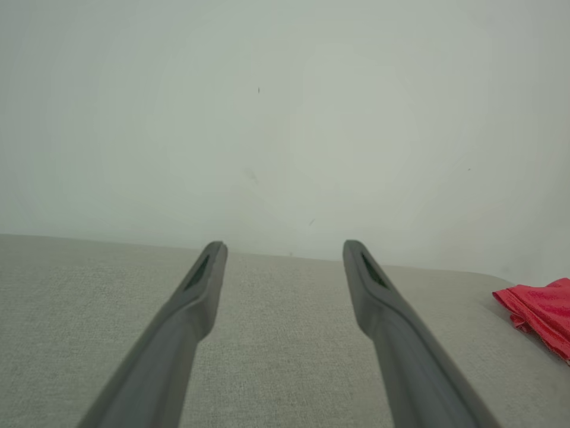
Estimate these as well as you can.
The surface at 534,379 appears at a camera distance of 33.1cm.
Looking through the camera, the surface at 284,154 is about 60.8cm away.
The distance between the lens and the surface at 370,222 is 73.9cm.
Between the surface at 240,361 and the surface at 388,376, the object deeper in the scene is the surface at 240,361.
The real-world distance between the surface at 240,361 and the surface at 284,154 is approximately 43.6cm.
The surface at 3,44 appears at a camera distance of 41.6cm.
The segment joining the surface at 3,44 and the surface at 370,222 has a length of 78.4cm.
